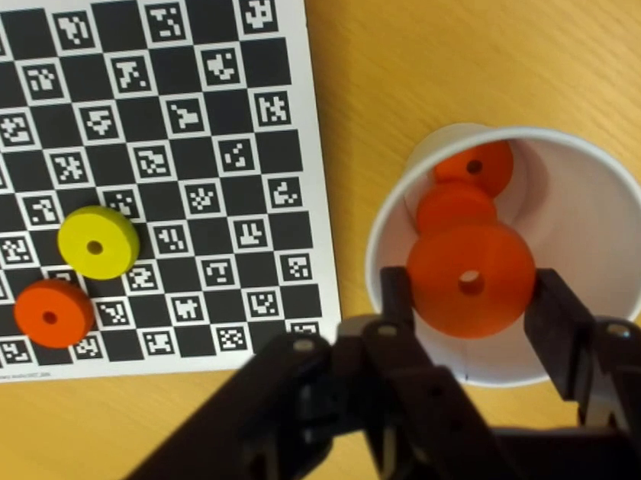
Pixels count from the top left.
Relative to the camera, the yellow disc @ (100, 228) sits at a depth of twenty-six centimetres.
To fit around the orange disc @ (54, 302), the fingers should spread four centimetres.
